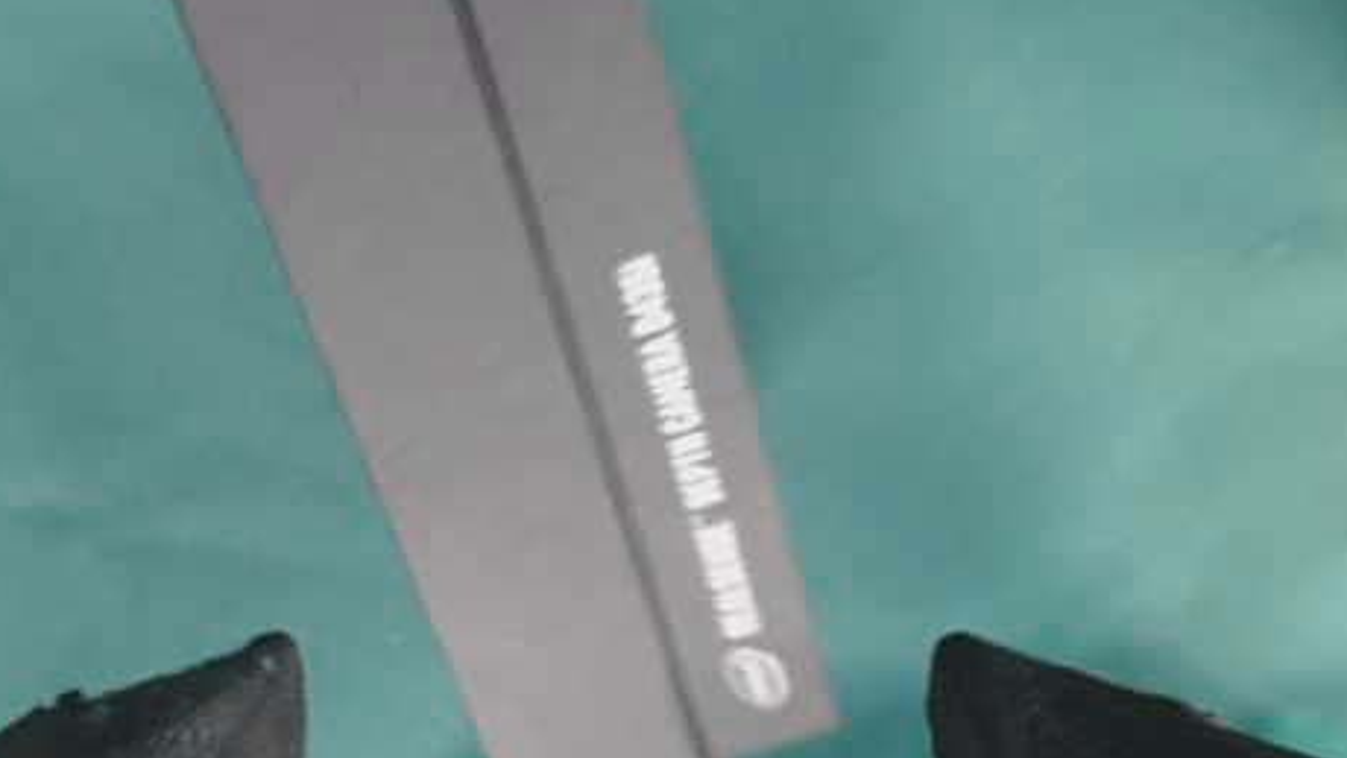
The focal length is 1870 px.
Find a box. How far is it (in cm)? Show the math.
Location: (502, 329)
Edge pixels: (333, 373), (712, 262)
Apparent size = √((712 − 333)² + (373 − 262)²) = 395 px
True size ≈ 4.9 cm
Depth = focal length × true size / apparent size = 1870 × 4.9 / 395 = 23.2 cm
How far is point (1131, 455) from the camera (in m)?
0.356
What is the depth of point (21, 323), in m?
0.313
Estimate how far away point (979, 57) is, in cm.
30.9
